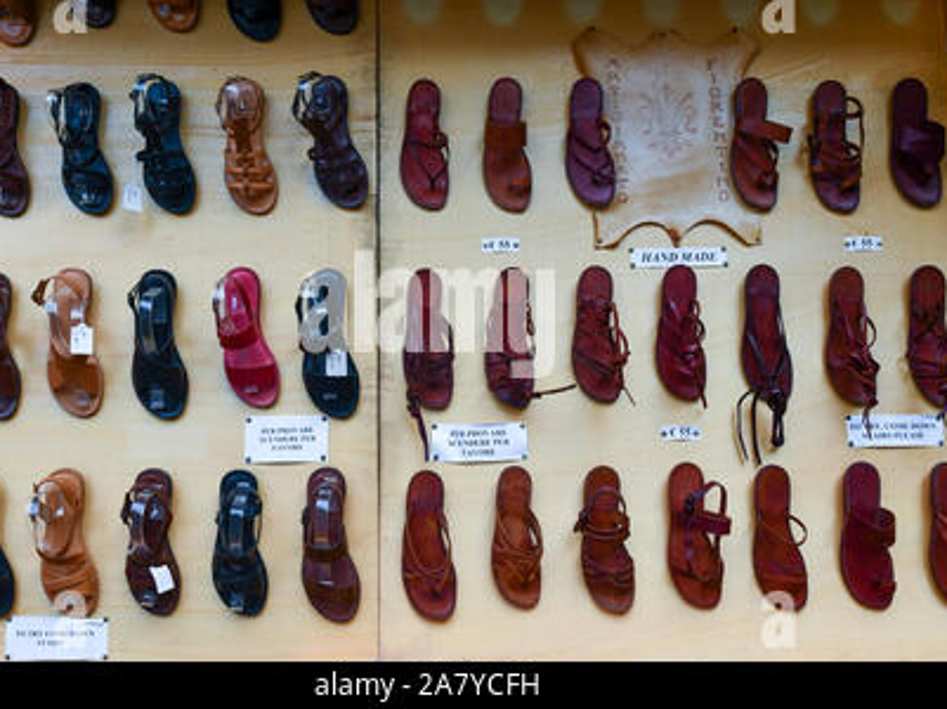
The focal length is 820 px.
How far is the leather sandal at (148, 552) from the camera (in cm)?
161.6
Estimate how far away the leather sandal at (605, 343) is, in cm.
166.4
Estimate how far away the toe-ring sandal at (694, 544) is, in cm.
162.5
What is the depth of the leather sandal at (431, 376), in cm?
166.4
